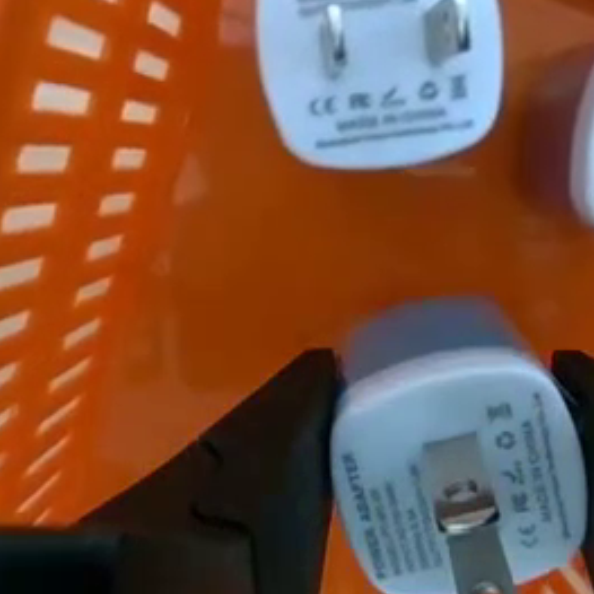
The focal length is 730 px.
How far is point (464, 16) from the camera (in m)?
0.085
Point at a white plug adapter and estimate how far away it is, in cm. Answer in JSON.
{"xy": [380, 28], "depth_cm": 8.8}
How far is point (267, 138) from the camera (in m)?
0.125
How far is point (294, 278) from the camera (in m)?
0.129
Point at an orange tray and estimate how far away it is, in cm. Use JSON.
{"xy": [129, 254], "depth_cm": 12.0}
